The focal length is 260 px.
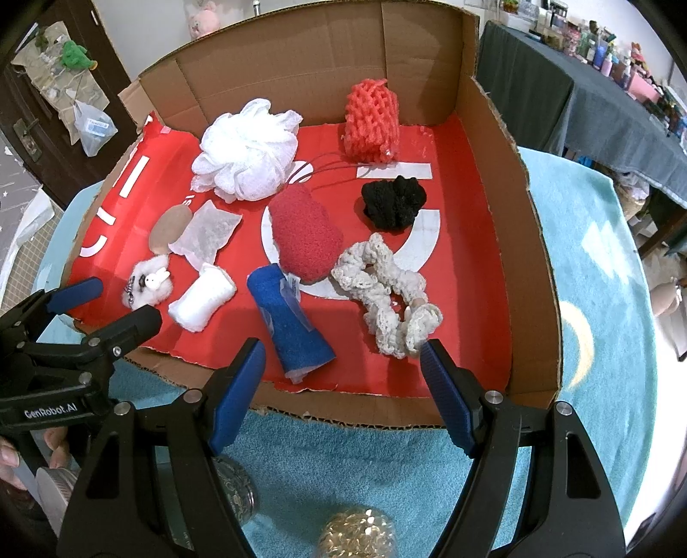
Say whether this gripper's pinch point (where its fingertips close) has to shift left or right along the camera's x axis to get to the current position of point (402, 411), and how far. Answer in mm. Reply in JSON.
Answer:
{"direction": "right", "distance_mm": 28}

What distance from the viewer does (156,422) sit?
0.058 meters

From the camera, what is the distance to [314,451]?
130 millimetres

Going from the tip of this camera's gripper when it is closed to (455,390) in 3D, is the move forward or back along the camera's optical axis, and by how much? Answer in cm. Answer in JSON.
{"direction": "back", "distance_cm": 5.5}

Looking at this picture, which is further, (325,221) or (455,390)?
(325,221)

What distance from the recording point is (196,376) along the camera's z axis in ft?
0.421

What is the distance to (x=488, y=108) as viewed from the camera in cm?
13.2

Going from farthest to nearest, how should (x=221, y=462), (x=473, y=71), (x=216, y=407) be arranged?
1. (x=473, y=71)
2. (x=221, y=462)
3. (x=216, y=407)

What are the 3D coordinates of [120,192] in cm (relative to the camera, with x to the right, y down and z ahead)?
(-24.6, -9.1, 20.8)

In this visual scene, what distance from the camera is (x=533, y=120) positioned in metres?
0.487

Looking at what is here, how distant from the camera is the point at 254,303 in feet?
0.564

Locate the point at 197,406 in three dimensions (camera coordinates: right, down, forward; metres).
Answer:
(-0.043, 0.040, 0.064)

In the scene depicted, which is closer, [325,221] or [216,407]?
[216,407]

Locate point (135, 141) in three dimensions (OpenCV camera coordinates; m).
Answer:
(-0.242, -0.155, 0.212)

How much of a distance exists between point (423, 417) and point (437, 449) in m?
0.049

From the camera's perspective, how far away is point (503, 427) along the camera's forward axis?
5.4 cm

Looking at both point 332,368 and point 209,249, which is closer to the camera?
point 332,368

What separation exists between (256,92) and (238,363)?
0.262 metres

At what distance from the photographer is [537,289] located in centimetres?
9.1

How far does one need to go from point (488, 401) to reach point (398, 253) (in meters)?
0.123

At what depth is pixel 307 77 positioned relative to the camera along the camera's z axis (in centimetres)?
20.3

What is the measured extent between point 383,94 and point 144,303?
26.5 centimetres

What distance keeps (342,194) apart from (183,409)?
18.6cm

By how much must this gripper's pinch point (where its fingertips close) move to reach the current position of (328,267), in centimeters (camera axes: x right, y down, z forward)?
(-0.9, -4.0, 2.9)

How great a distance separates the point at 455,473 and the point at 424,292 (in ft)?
0.374

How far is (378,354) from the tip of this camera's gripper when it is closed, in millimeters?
29

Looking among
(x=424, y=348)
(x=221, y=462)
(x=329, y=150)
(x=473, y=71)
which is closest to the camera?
(x=424, y=348)
